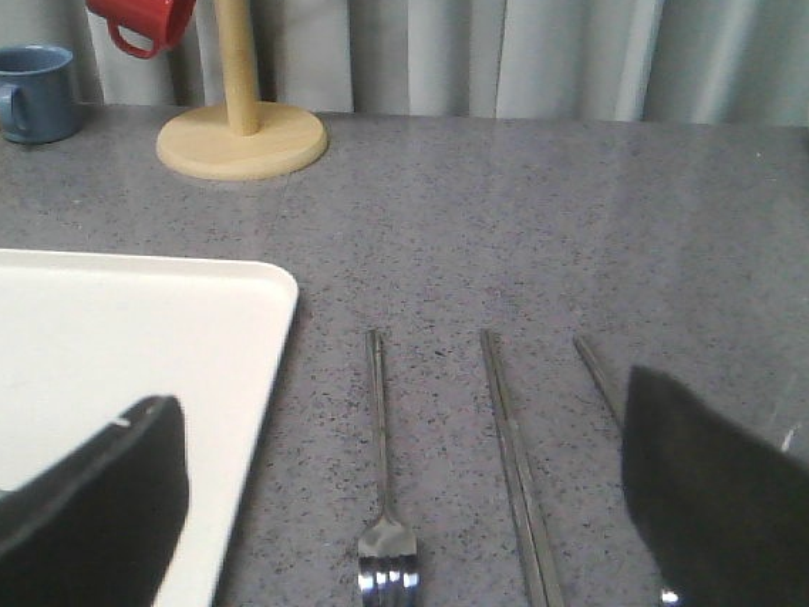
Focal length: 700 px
Please report the distance between the fingertips and the slim shiny metal utensil at (538,584).
=> 20.6 centimeters
so is the tray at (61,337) left of the tool tip or what
(Y/N)
=> Y
How far across, left or right, is the fork at (387,546) from the jaws?
=> left by 0.8 centimeters
